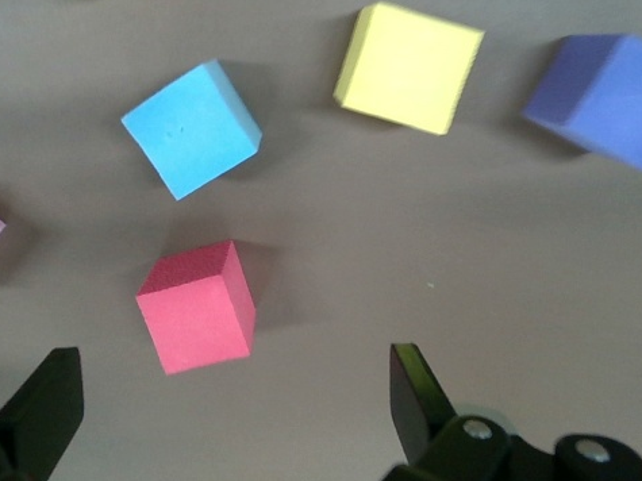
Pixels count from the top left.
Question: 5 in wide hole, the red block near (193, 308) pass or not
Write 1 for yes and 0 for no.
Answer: 1

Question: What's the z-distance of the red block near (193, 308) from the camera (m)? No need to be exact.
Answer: I'd estimate 0.34 m.

